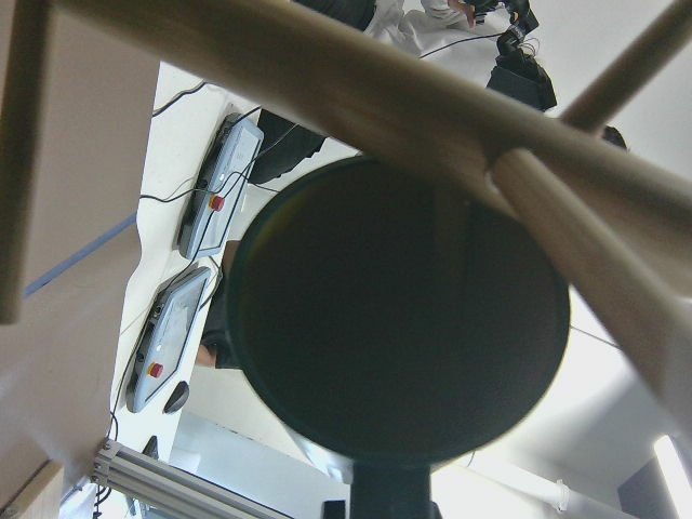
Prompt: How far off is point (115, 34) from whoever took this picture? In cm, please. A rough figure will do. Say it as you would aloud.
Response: fourteen centimetres

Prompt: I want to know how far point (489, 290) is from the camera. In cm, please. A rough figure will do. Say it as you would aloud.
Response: fourteen centimetres

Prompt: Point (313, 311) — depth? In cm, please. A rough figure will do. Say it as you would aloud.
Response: sixteen centimetres

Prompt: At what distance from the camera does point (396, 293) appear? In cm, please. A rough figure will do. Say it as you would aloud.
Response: sixteen centimetres

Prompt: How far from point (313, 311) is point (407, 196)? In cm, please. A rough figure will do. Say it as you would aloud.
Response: five centimetres

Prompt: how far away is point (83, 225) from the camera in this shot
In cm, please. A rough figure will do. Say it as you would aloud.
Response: forty-one centimetres

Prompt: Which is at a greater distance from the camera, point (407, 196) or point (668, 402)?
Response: point (407, 196)

